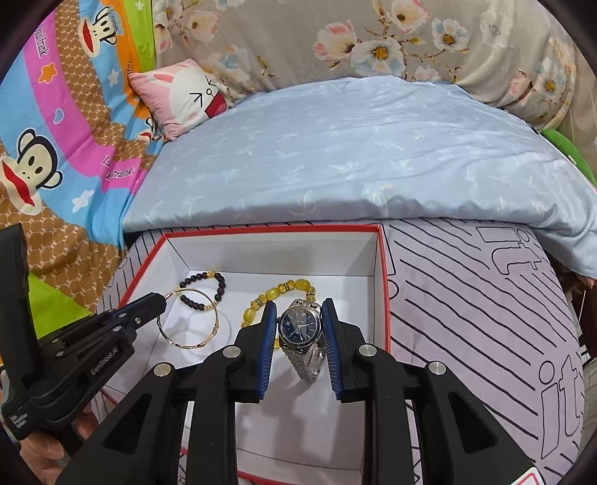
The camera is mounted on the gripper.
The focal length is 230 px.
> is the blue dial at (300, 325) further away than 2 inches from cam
Yes.
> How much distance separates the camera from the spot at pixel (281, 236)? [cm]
The spot at pixel (281, 236) sits about 20.4 centimeters away.
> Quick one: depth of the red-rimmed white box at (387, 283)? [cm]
About 14.2 centimeters from the camera.
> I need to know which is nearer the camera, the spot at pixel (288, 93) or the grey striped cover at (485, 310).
The grey striped cover at (485, 310) is closest.
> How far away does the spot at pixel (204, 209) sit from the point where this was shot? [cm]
30.3 centimeters or so.
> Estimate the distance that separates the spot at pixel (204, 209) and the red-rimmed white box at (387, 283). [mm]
That's roughly 262 millimeters.
